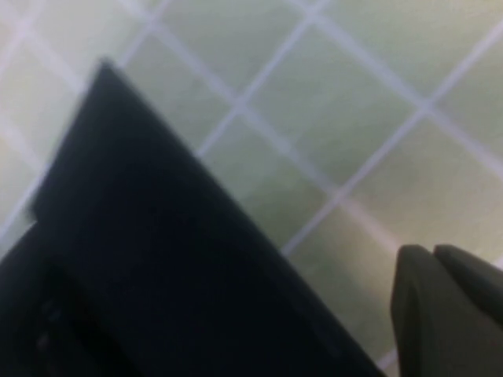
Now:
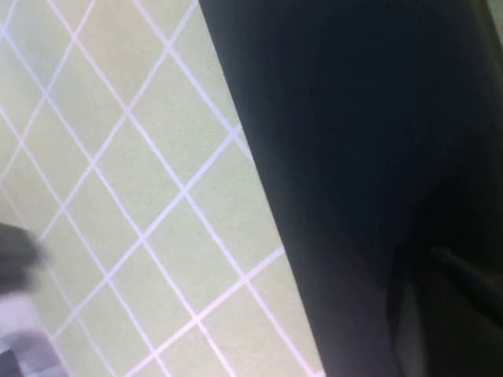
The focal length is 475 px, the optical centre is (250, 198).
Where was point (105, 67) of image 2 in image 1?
out of view
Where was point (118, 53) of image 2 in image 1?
out of view
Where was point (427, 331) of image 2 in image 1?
on the gripper
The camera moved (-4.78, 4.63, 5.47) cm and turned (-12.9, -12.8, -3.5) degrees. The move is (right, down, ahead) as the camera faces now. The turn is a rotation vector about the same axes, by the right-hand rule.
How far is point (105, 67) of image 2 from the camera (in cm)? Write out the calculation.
In image 1: out of view, so can't triangulate
Estimated depth ≈ 22.8 cm
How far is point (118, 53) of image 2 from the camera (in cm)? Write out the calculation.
In image 1: out of view, so can't triangulate
Estimated depth ≈ 22.2 cm
